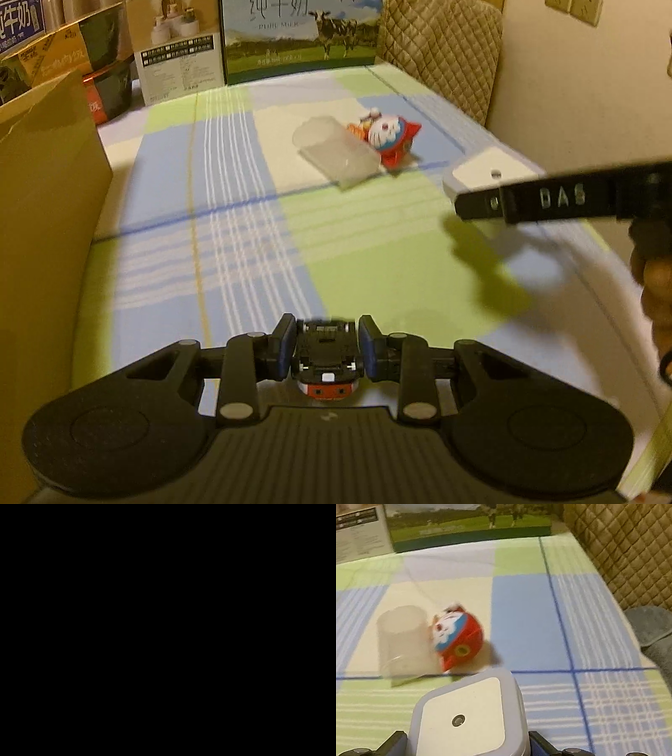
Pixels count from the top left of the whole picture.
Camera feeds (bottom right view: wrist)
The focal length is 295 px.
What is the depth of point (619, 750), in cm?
19.4
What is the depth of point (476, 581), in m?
0.38
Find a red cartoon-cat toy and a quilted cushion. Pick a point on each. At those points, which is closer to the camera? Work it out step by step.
Red cartoon-cat toy: at (457, 638), depth ≈ 24.2 cm
Quilted cushion: at (636, 524), depth ≈ 49.3 cm
Comparison: 24.2 < 49.3
Closer to the camera: red cartoon-cat toy
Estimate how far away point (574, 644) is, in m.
0.28
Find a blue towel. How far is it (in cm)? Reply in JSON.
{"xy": [668, 638], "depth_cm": 55.2}
